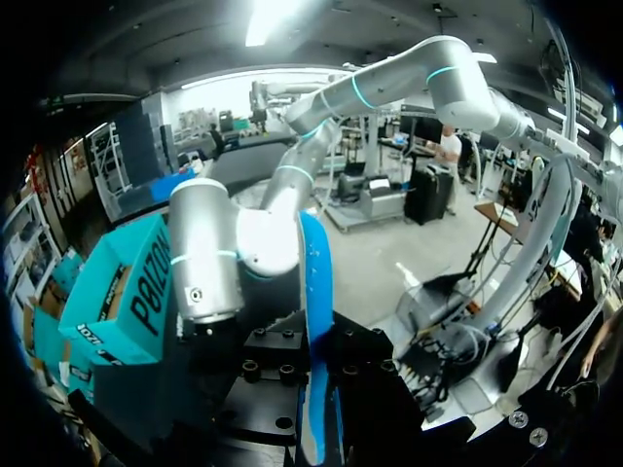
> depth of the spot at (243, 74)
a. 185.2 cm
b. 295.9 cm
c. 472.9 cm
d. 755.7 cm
b
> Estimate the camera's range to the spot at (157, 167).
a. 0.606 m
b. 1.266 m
b
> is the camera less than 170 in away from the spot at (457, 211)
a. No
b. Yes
b
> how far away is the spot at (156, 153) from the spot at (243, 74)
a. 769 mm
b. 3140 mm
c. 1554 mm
b
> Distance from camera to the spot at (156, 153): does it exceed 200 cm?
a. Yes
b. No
b
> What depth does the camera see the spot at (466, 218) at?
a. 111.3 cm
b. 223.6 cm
b
